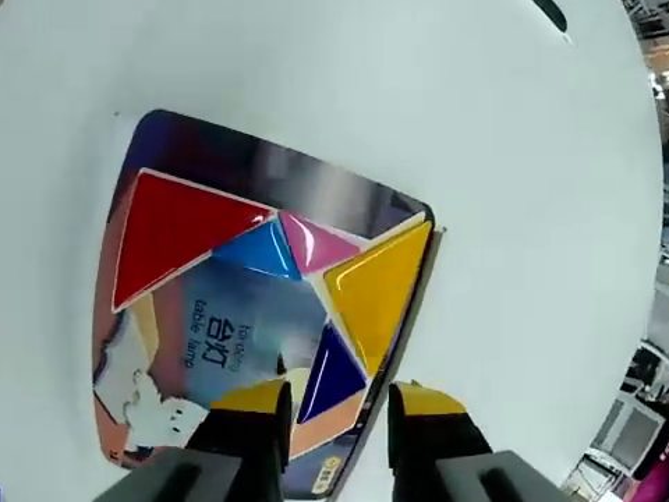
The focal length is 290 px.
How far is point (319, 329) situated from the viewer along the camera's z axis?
0.130 metres

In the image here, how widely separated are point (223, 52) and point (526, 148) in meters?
0.209

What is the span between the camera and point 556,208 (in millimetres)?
194

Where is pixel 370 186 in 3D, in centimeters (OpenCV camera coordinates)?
(1.6, -2.9, 13.1)

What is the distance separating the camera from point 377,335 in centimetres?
13.8

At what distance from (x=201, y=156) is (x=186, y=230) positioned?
31mm

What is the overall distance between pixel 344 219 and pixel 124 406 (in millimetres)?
147

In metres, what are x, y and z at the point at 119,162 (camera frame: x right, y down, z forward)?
(-0.092, -0.037, 0.096)

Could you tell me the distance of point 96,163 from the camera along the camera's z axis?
92 millimetres

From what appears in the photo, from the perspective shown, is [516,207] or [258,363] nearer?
[258,363]

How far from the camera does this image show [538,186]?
18.4 cm

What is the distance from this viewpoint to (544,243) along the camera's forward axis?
0.193m

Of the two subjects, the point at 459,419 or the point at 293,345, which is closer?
the point at 459,419

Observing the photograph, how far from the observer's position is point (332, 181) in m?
0.126

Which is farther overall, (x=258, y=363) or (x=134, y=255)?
(x=258, y=363)

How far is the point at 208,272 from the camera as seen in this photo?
0.375ft

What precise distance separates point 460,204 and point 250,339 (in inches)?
5.41
